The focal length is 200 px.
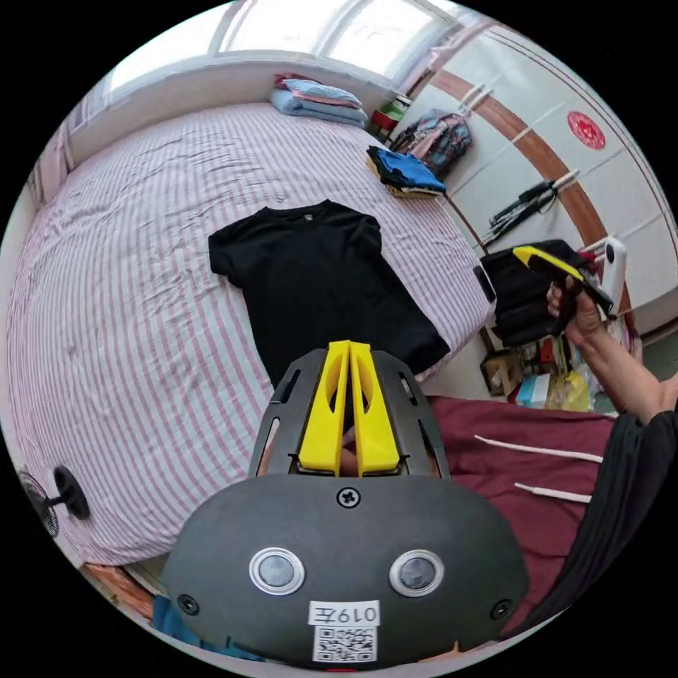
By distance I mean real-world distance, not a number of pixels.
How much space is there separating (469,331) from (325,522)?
929 mm

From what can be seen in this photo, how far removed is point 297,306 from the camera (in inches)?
20.24

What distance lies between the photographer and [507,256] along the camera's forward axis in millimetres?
1169

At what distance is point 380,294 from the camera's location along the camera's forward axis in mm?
625

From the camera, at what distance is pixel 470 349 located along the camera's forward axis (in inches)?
68.36

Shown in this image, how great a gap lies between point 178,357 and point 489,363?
7.687ft

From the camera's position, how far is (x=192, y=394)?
384 millimetres

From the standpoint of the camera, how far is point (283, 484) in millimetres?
50

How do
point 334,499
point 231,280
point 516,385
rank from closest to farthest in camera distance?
point 334,499 < point 231,280 < point 516,385

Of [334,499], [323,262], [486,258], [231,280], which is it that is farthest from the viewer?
[486,258]

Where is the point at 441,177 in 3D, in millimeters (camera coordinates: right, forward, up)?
(915, 1321, 1551)

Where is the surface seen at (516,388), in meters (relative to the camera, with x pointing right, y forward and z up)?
(1.900, 1.647, -0.471)

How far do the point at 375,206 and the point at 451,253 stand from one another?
0.445 meters

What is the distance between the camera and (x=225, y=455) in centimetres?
37.5

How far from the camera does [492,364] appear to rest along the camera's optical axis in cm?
171.1

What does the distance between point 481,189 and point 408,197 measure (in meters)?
1.079

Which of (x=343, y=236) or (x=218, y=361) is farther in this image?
(x=343, y=236)

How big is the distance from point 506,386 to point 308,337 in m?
2.103

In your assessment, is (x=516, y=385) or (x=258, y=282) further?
(x=516, y=385)

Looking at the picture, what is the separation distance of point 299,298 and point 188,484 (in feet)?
1.851

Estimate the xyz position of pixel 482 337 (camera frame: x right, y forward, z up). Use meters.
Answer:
(1.508, 1.834, 0.082)

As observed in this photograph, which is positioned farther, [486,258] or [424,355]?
[486,258]

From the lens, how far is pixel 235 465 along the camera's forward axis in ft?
1.234
